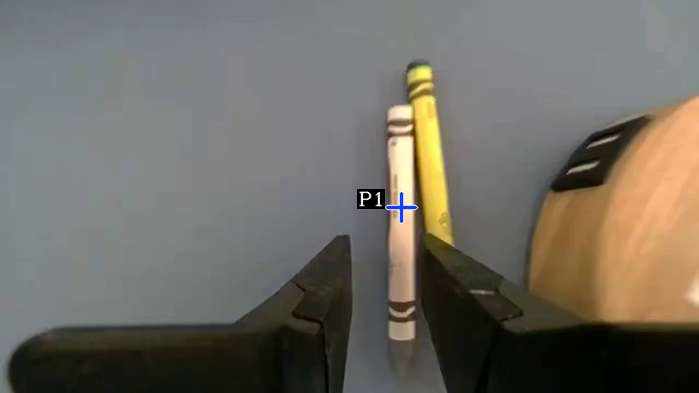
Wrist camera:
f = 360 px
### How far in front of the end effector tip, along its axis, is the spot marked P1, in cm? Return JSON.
{"estimate_cm": 1.2}

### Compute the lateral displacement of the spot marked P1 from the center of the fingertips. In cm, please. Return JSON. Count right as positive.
{"right_cm": 0.6}

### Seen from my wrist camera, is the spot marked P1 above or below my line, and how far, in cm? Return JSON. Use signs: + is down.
{"down_cm": -1.1}

